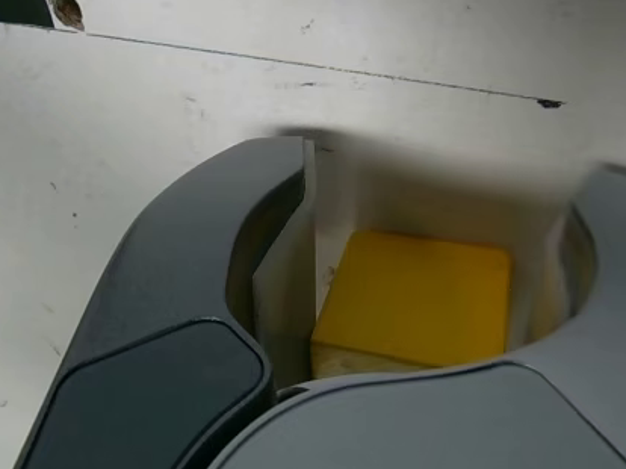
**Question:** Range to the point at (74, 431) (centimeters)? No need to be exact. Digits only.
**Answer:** 7

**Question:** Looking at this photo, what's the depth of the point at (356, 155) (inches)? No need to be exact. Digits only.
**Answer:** 5

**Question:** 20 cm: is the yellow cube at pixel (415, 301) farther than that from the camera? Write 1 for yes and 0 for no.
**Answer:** 0

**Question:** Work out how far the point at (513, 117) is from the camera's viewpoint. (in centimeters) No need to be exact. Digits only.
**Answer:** 12

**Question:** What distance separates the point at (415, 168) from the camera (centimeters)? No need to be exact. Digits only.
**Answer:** 13

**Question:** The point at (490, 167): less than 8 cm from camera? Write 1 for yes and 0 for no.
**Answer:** 0

